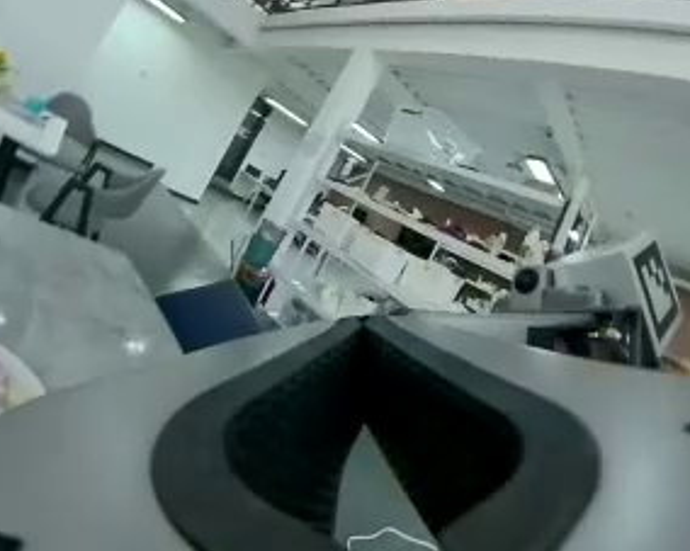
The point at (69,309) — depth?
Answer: 528 mm
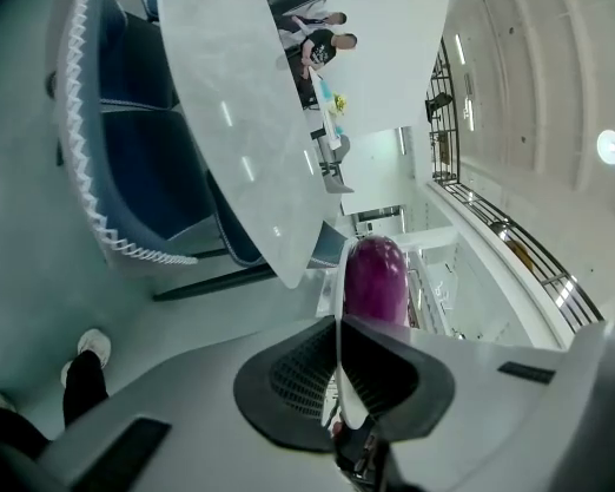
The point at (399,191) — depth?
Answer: 5559 mm
